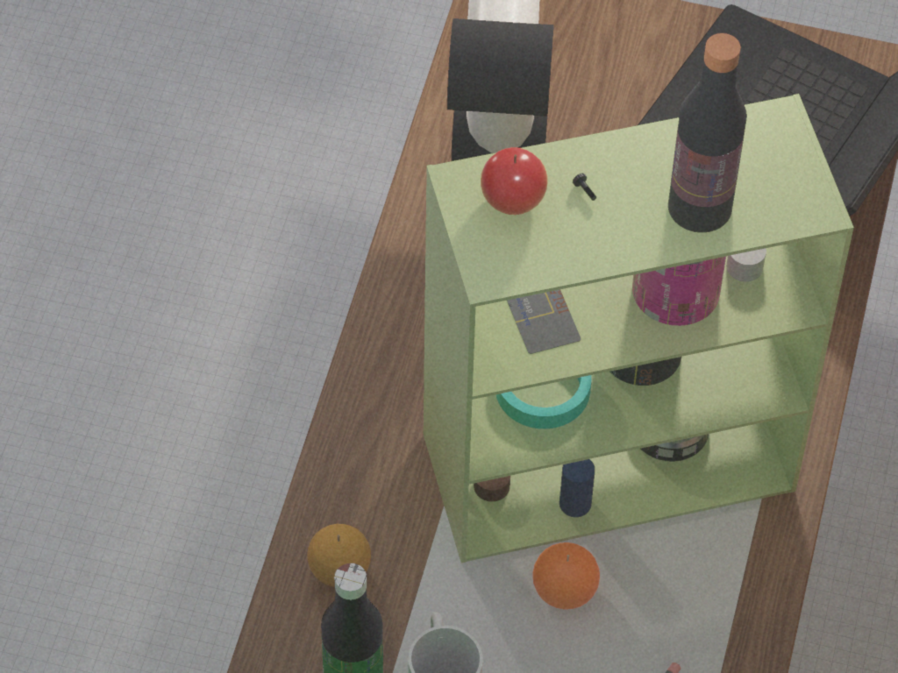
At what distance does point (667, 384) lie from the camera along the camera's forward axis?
2.949 metres

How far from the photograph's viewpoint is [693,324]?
9.191 feet

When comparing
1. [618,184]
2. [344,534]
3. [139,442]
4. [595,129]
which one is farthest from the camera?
[139,442]

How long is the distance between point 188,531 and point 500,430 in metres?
0.960

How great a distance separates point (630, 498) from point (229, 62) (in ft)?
4.577

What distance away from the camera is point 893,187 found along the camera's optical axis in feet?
13.476

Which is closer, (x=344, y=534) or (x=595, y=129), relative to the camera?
(x=344, y=534)

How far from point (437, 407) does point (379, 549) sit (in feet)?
0.575

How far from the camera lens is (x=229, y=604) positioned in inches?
146.29

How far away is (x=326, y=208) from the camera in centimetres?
407.2

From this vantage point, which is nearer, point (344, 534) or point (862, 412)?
point (344, 534)

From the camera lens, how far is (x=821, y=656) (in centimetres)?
368.5

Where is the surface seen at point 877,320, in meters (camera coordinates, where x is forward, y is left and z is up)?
(3.979, -0.589, 0.022)

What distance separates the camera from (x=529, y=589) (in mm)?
2996

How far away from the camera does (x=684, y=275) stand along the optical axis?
272.4cm

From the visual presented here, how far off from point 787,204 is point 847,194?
43.0 centimetres

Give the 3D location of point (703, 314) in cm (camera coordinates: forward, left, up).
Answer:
(279.0, -24.6, 2.2)
